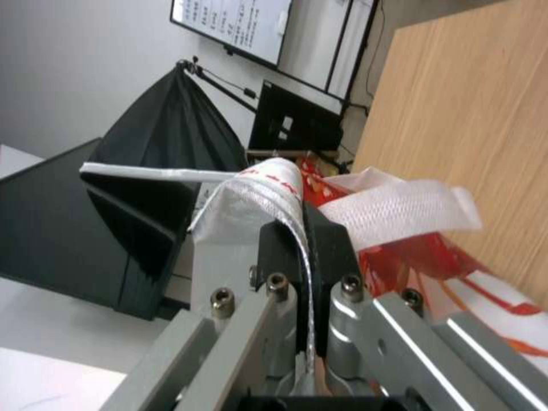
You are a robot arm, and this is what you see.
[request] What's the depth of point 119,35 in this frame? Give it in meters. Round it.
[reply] 2.2 m
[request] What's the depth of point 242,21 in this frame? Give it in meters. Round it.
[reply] 2.1 m
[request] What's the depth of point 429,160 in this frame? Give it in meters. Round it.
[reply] 0.4 m
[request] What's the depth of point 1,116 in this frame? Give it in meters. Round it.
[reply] 2.3 m
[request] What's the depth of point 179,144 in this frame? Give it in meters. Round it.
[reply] 1.1 m
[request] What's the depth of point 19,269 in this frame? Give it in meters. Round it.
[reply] 0.6 m
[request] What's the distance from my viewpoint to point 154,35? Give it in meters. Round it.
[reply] 2.2 m
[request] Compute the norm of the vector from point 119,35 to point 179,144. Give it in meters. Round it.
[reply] 1.6 m
